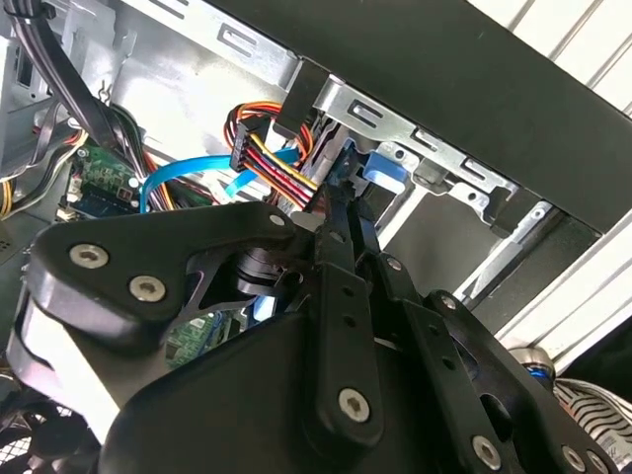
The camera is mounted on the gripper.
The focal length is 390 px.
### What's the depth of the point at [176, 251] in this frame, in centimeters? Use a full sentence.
The picture puts the point at [176, 251] at a depth of 8.2 centimetres.

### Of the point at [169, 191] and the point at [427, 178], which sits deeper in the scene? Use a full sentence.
Of the point at [169, 191] and the point at [427, 178], the one with the larger depth is the point at [169, 191].

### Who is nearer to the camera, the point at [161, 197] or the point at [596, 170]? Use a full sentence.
Looking at the point at [161, 197] and the point at [596, 170], the camera sits closer to the point at [596, 170].

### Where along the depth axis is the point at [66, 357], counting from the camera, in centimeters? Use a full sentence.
Along the camera's viewing axis, the point at [66, 357] is 6.6 centimetres out.

